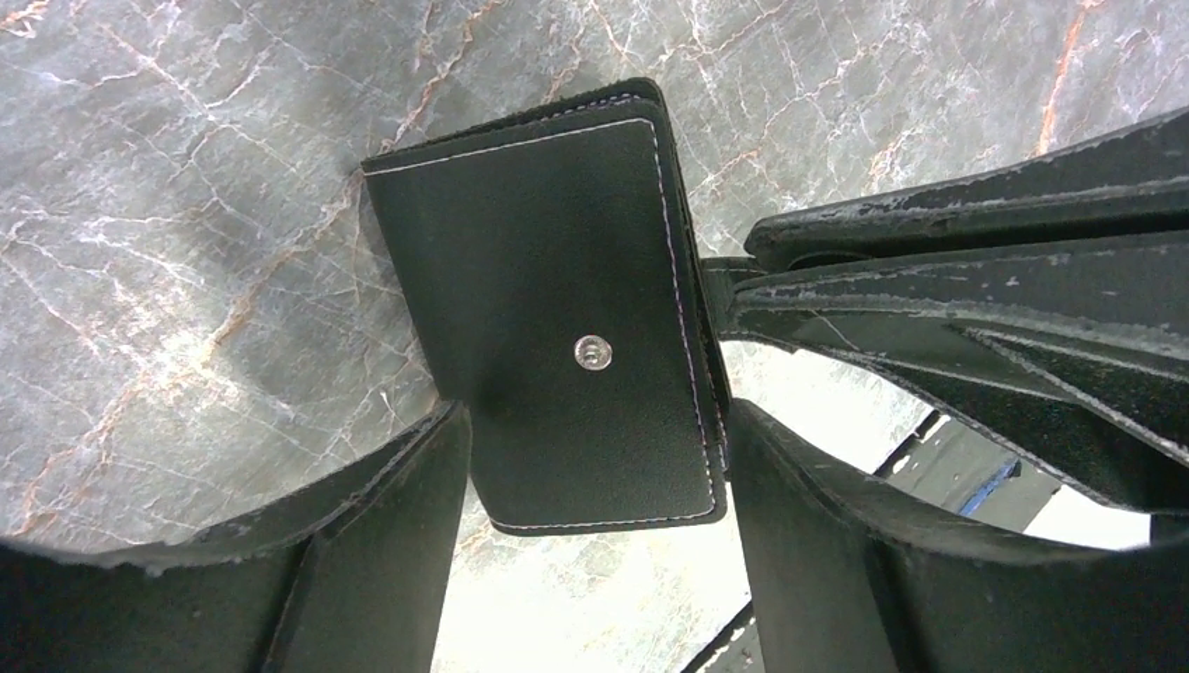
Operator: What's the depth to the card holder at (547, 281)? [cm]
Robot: That's 13.4 cm.
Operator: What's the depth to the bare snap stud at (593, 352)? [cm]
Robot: That's 13.8 cm.
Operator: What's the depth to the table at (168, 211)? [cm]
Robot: That's 13.5 cm.
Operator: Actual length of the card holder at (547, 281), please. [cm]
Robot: 10.3 cm end to end.
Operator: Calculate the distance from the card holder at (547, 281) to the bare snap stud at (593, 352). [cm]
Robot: It's about 1.9 cm.
